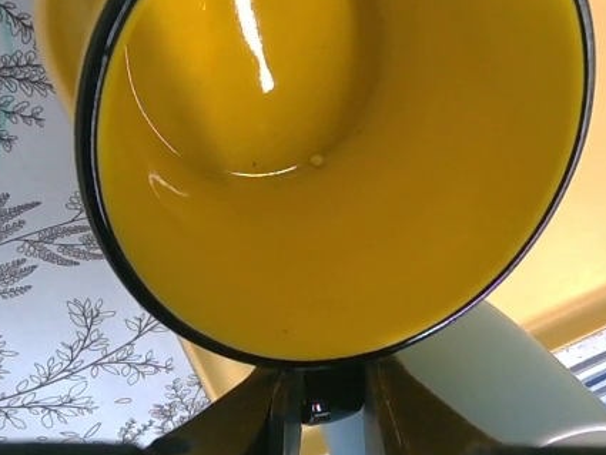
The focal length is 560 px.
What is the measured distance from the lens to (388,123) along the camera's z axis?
0.16 meters

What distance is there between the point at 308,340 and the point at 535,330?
19.6cm

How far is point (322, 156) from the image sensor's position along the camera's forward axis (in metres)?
0.17

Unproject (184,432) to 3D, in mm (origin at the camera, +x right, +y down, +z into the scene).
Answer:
(-17, 30, 80)

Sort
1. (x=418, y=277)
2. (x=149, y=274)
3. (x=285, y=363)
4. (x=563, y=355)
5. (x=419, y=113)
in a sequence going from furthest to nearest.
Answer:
(x=563, y=355), (x=419, y=113), (x=418, y=277), (x=285, y=363), (x=149, y=274)

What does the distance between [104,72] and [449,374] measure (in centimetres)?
11.9

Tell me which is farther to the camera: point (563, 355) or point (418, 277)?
point (563, 355)

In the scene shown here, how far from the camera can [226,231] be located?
136 mm

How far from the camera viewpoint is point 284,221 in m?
0.15

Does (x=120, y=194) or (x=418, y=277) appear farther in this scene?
(x=418, y=277)

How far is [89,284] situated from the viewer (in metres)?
0.19

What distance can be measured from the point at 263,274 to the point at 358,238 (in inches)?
1.18

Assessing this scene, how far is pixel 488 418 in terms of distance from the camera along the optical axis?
0.447ft

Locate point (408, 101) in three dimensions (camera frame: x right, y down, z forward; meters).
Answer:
(0.029, -0.034, 0.153)

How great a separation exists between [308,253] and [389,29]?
0.215 ft

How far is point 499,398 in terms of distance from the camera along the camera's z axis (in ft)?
0.47

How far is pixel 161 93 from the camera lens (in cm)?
15.2

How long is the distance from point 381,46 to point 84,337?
0.448 feet

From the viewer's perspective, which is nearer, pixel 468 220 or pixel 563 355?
pixel 468 220

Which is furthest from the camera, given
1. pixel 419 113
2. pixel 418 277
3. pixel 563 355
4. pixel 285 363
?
pixel 563 355

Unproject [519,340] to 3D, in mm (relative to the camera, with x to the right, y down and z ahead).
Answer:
(68, 35, 167)

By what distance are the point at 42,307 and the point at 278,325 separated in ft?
0.35

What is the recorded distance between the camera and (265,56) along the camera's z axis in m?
0.15
